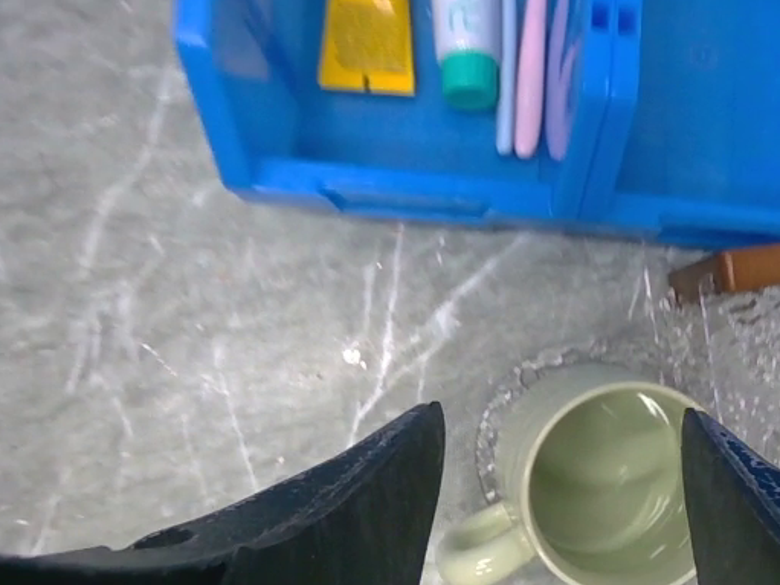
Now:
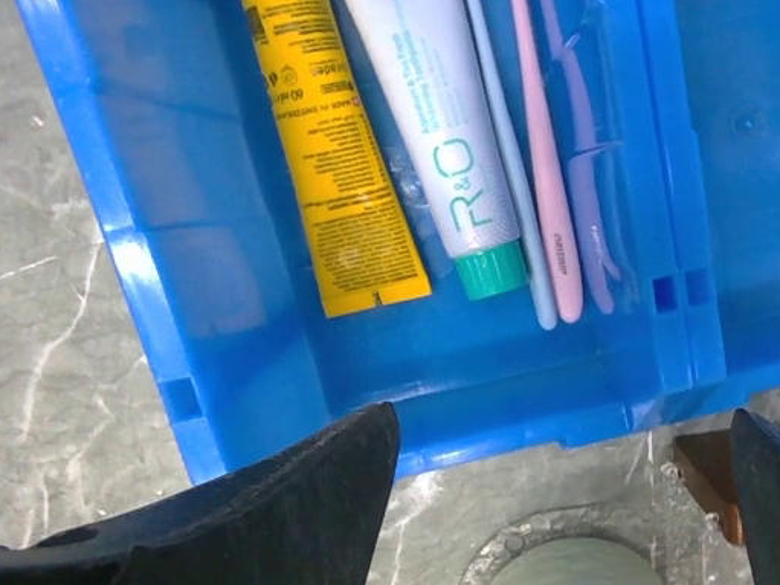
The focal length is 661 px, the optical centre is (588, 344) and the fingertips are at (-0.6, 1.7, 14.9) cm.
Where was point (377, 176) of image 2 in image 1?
out of view
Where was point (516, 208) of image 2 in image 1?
[500, 40]
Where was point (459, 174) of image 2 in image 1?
out of view
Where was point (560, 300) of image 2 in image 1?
[519, 133]
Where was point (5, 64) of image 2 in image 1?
out of view
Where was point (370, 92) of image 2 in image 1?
out of view
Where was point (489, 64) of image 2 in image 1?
out of view
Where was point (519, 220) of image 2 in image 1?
[503, 51]
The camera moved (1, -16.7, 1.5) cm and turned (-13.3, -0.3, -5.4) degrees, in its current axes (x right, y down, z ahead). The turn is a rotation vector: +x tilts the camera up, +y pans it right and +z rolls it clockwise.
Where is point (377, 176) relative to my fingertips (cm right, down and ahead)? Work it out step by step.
In image 1: out of view, so can't triangulate
Estimated depth: about 26.4 cm
Right of the camera = (x - centre x) * depth / focal length = (377 - 588) * 26.4 / 661 = -8.4 cm
Down from the camera = (y - centre y) * depth / focal length = (176 - 344) * 26.4 / 661 = -6.7 cm
From the fingertips = (right, down, depth) - fingertips = (-8.4, -6.7, 26.4) - (-0.6, 1.7, 14.9) = (-7.8, -8.4, 11.5) cm
Between the fingers? no
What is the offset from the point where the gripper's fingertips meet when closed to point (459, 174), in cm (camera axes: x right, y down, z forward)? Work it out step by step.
In image 1: out of view, so can't triangulate
Estimated depth: about 25.9 cm
Right of the camera = (x - centre x) * depth / focal length = (459 - 588) * 25.9 / 661 = -5.1 cm
Down from the camera = (y - centre y) * depth / focal length = (174 - 344) * 25.9 / 661 = -6.7 cm
From the fingertips = (right, down, depth) - fingertips = (-5.1, -6.7, 25.9) - (-0.6, 1.7, 14.9) = (-4.5, -8.4, 11.0) cm
Between the fingers? no
